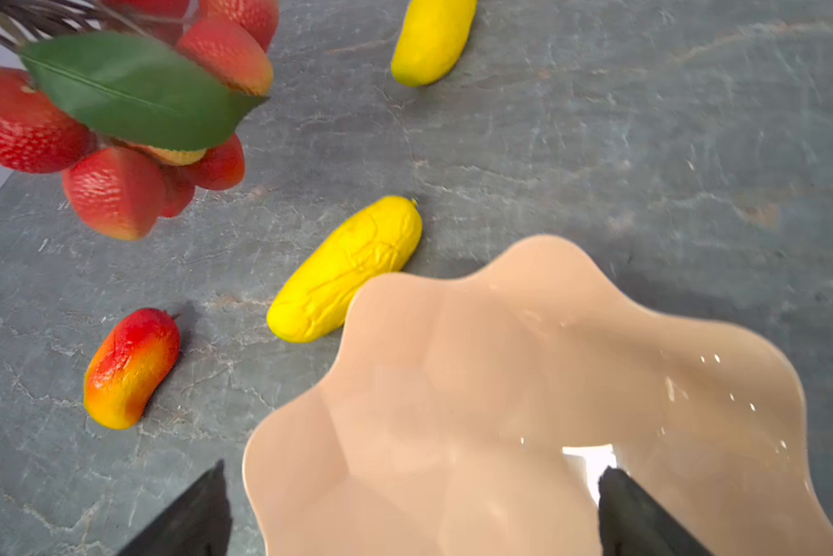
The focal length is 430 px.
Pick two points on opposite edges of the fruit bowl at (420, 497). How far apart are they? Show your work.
Actual size ≈ 23.6 cm
Edges: (249, 440), (805, 440)
Apparent size = 805 - 249 = 556 px
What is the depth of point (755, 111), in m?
0.282
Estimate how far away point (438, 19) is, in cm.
35.3
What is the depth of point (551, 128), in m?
0.326
